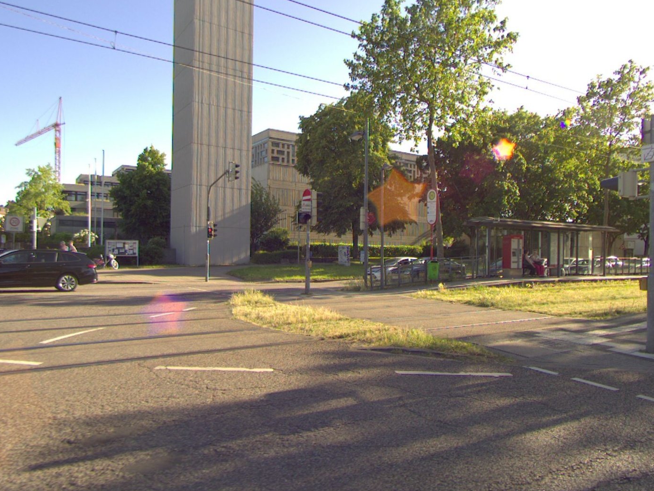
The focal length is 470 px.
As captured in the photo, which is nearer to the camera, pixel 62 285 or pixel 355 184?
pixel 62 285

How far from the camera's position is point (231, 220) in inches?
1442

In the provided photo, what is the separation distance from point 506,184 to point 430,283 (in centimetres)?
2404

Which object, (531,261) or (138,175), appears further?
(138,175)

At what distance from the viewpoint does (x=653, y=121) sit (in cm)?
737

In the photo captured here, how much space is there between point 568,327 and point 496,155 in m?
31.2

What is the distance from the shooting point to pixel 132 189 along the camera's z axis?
62.4 metres

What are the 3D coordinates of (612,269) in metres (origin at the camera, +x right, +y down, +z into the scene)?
(16.06, 1.33, 27.25)

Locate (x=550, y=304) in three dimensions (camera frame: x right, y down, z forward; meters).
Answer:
(5.47, 1.38, 11.76)

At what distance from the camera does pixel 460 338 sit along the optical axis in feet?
22.9

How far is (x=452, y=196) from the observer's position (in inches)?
1724

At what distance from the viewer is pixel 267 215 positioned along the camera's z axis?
42024 mm

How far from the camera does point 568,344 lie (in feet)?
23.9

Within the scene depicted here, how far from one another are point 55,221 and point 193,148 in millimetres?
41274

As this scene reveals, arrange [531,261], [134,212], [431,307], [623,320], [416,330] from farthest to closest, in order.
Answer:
[134,212], [531,261], [431,307], [623,320], [416,330]

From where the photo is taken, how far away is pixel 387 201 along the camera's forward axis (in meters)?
45.6

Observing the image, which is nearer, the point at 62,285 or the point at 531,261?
the point at 62,285

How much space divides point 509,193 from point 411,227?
3019 cm

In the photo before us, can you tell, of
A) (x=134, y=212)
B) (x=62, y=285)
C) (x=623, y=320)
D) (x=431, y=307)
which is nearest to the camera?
(x=623, y=320)

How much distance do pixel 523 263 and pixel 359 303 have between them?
14.4m

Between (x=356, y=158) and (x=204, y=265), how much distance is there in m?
19.4

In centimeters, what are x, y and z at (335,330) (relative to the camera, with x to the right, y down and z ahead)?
(13, 137, 789)

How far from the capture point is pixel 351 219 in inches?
1908
